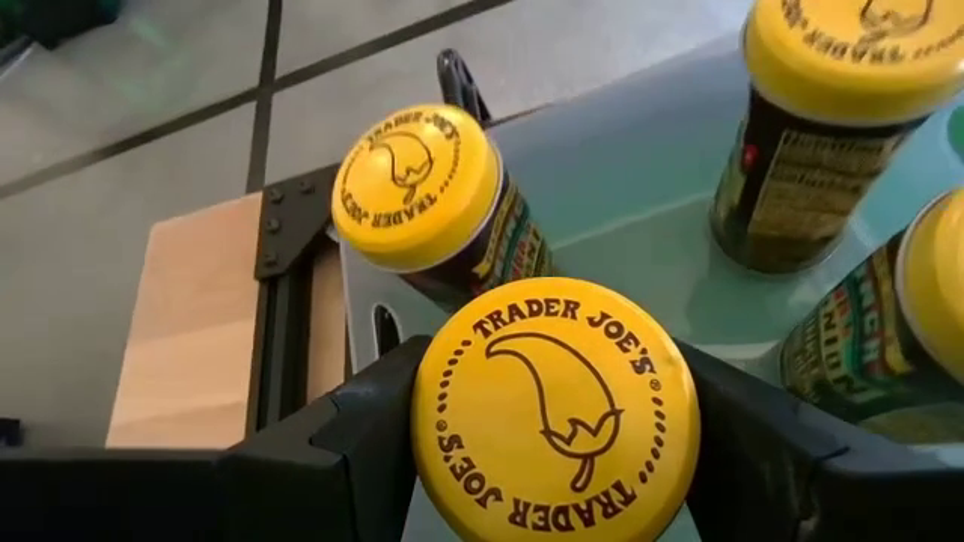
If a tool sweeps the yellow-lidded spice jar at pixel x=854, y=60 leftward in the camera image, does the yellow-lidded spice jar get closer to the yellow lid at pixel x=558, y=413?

yes

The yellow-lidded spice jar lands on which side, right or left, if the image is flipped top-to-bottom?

right

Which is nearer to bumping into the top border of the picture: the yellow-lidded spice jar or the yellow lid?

the yellow-lidded spice jar

